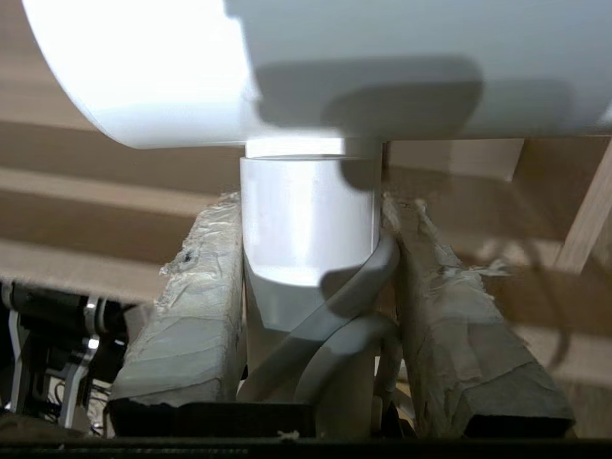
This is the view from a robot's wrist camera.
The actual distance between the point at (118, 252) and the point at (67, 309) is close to 469 millimetres.
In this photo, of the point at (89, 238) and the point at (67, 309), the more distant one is the point at (67, 309).
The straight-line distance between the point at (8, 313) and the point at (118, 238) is 559 millimetres.
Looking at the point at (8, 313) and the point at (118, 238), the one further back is the point at (8, 313).
